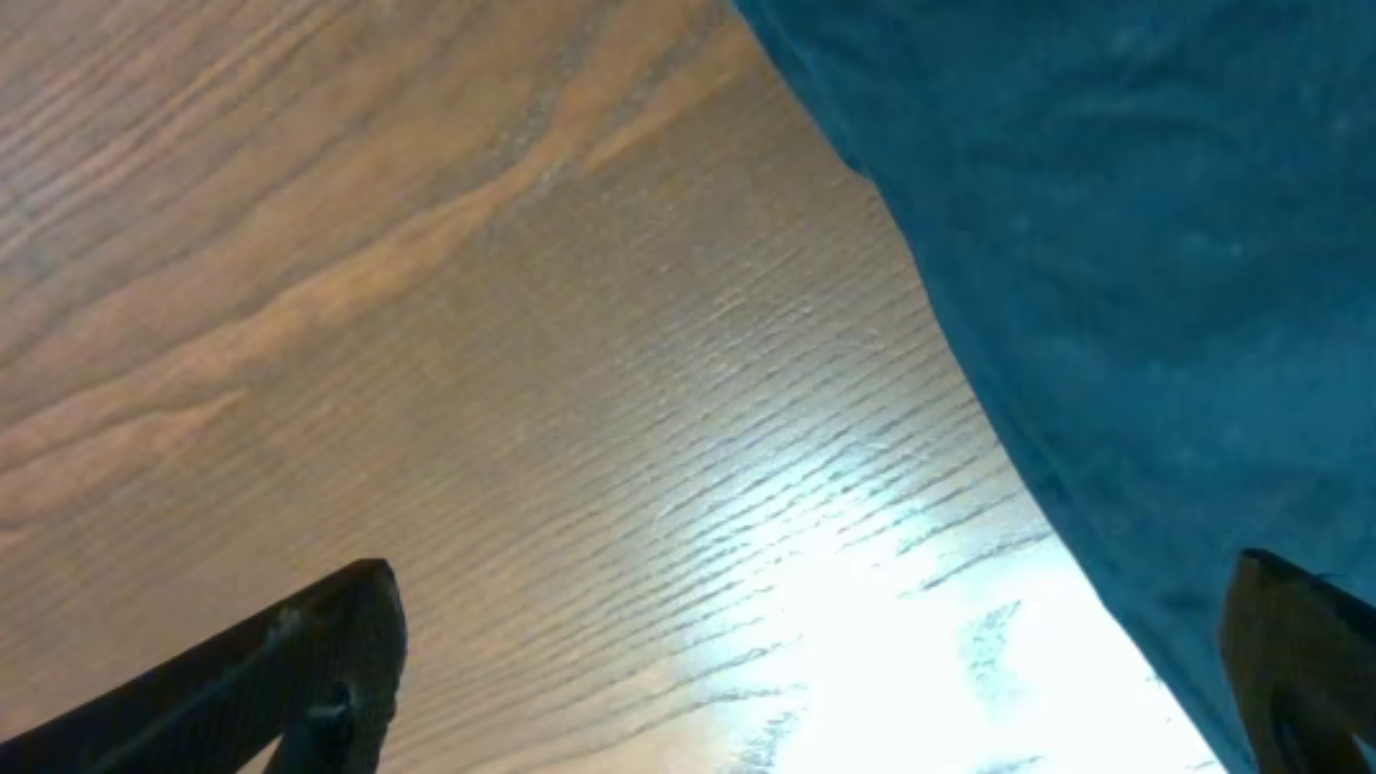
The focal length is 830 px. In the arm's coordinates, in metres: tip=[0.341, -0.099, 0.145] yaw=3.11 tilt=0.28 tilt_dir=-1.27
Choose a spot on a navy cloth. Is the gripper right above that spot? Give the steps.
Navy cloth: at (1218, 93)
Spot straight below the gripper: (856, 352)
Gap right in the picture: about 0.096 m
Gap up in the picture: about 0.074 m
Picture right, in the arm's axes = (cos(yaw), sin(yaw)) = (cos(3.11), sin(3.11)) = (-1.000, 0.032)
Picture up, in the arm's axes = (-sin(yaw), cos(yaw)) = (-0.032, -1.000)
Move = gap right * picture right + gap up * picture up = 0.096 * (-1.000, 0.032) + 0.074 * (-0.032, -1.000) = (-0.098, -0.071) m
New position = tip + move = (0.341, -0.099) + (-0.098, -0.071) = (0.243, -0.170) m
Distance to move = sqrt((-0.098)^2 + (-0.071)^2) = 0.121 m
Lined up (within 0.02 m)? 0.121 >= 0.02, so no
